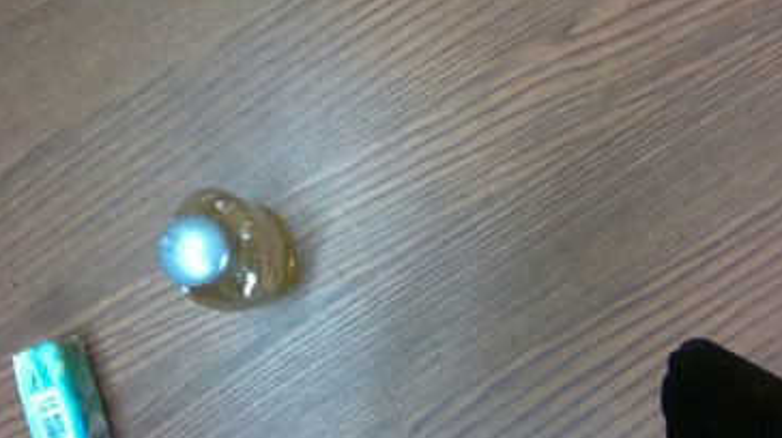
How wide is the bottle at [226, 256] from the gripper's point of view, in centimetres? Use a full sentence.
The bottle at [226, 256] measures 6.3cm across.
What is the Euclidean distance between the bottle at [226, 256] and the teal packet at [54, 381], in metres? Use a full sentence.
Measured point to point, the bottle at [226, 256] and the teal packet at [54, 381] are 0.138m apart.
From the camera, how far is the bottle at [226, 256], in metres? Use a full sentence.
Relative to the camera, the bottle at [226, 256] sits at a depth of 0.368m.
